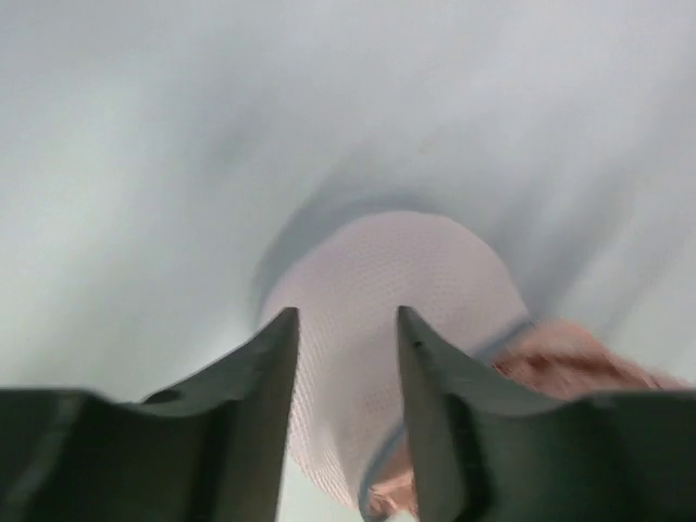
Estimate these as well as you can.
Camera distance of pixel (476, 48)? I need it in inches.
11.0in
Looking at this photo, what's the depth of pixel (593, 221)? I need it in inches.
13.3in
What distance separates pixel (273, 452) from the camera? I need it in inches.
3.8in
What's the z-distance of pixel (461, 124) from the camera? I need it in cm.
28.8cm
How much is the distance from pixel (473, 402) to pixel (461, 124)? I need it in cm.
25.6cm
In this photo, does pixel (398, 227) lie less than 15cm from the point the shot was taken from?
no
